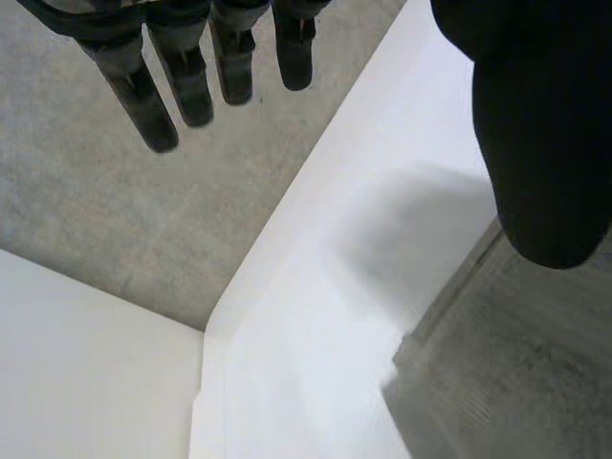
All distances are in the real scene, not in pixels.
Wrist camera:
Distance between the point at <267, 295> and the point at <347, 34> please
Reply in plain English. -> Measured in 3D, the distance from the point at <267, 295> to the point at <347, 34> is 37.5 cm.
Work out which of the point at <398, 383> and the point at <347, 34> is closer to the camera. Reply in plain English. -> Of the point at <398, 383> and the point at <347, 34>, the camera is closer to the point at <398, 383>.
I'm wondering how far the point at <278, 328> is from the point at <46, 171>. Reply in plain English. -> distance from the point at <46, 171> to the point at <278, 328> is roughly 39.3 cm
how much deeper in the frame is the point at <46, 171> than the point at <267, 295>
Reply in plain English. -> From the viewpoint, the point at <46, 171> is farther than the point at <267, 295> by approximately 7.8 cm.
Which one is more distant from the lens: the point at <149, 382> or the point at <278, 328>? Reply in plain English. -> When the point at <149, 382> and the point at <278, 328> are compared by camera distance, the farther is the point at <149, 382>.
How far is the point at <565, 407> from me, looking through this camera? Reply in plain English. -> The point at <565, 407> sits 12.1 cm from the camera.
The point at <398, 383> from the point at <149, 382>, distance? Reply in plain English. -> As the crow flies, the point at <398, 383> to the point at <149, 382> is 36.3 cm.
